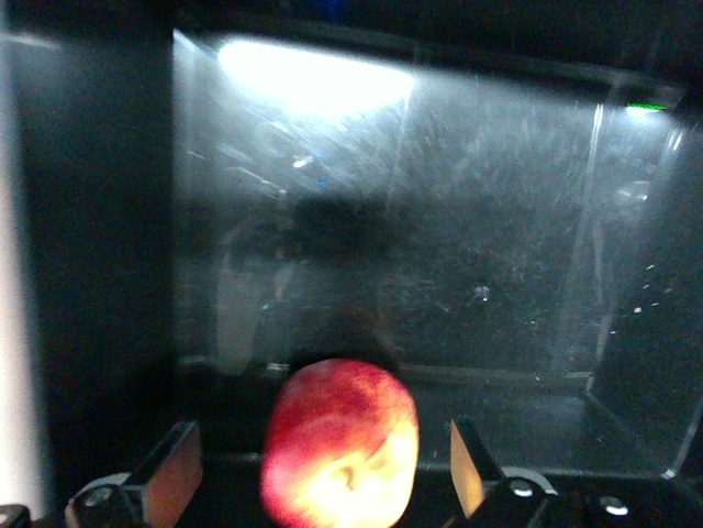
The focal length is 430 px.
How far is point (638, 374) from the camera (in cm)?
24.4
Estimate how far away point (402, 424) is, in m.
0.18
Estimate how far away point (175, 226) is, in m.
0.20
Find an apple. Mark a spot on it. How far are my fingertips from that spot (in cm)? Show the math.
Where the fingertips would meet: at (328, 429), depth: about 16.4 cm
Apple: at (343, 435), depth: about 17.2 cm
Ahead = object depth - fingertip depth = 17.2 - 16.4 = 0.8 cm
Right of the fingertips: about 0.6 cm
Down from the fingertips: about 0.5 cm
Straight-line distance = sqrt(ahead^2 + right^2 + down^2) = sqrt(0.8^2 + 0.6^2 + 0.5^2) = 1.1 cm
